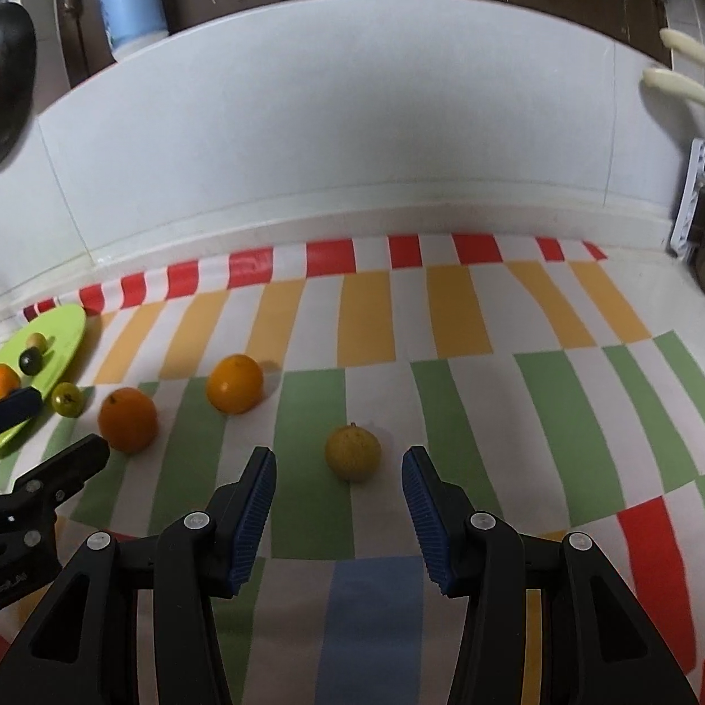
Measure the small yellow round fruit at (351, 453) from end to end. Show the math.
True size ≈ 2.7 cm
Edges: (326, 440), (379, 467)
Size in the image = √((379 − 326)² + (467 − 440)²) = 59 px
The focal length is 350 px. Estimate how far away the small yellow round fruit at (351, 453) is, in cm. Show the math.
Distance from the camera = focal length × true size / size in the image = 350 × 2.7 / 59 = 16.0 cm
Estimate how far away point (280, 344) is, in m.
0.236
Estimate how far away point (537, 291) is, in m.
0.240
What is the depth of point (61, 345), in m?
0.275
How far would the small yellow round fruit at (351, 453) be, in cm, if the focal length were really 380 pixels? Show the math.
Distance from the camera = focal length × true size / size in the image = 380 × 2.7 / 59 = 17.4 cm
